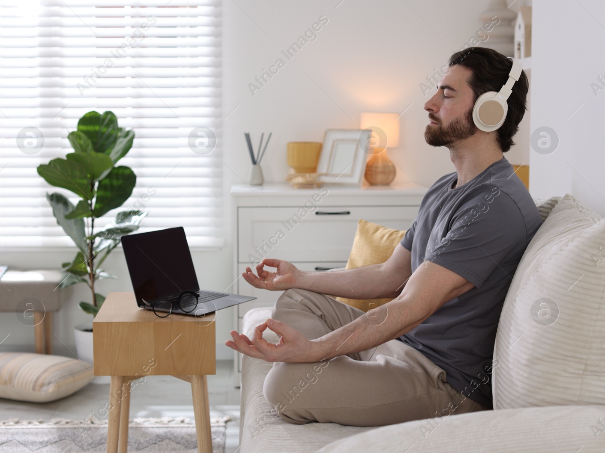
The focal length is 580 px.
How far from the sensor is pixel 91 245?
287 centimetres

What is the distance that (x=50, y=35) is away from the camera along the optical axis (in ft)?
10.2

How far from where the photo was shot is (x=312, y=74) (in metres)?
3.26

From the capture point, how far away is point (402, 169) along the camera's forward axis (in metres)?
3.40

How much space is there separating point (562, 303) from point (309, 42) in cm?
247

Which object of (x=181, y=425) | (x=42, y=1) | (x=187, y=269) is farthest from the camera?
(x=42, y=1)

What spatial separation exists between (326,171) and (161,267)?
1.56m

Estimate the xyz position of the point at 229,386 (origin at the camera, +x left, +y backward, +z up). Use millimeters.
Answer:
(372, -2919, -808)

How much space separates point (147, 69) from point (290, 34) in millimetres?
815

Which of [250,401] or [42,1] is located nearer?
[250,401]

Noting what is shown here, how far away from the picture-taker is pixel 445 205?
1.62 metres

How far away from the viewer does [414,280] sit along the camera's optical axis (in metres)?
1.41

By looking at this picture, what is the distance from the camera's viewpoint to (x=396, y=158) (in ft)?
11.1

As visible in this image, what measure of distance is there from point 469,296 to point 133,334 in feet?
2.96

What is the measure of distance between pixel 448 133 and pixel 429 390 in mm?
699

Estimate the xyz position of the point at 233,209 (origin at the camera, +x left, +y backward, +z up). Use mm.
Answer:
(346, -2885, 86)

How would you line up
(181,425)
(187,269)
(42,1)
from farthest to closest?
(42,1), (181,425), (187,269)

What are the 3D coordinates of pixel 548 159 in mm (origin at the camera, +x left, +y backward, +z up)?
(-800, -1905, 218)

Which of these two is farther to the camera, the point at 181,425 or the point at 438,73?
the point at 438,73

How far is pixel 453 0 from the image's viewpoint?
3.26 meters

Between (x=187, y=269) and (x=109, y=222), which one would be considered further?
(x=109, y=222)

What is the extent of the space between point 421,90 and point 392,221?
867 mm

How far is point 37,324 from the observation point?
3011mm
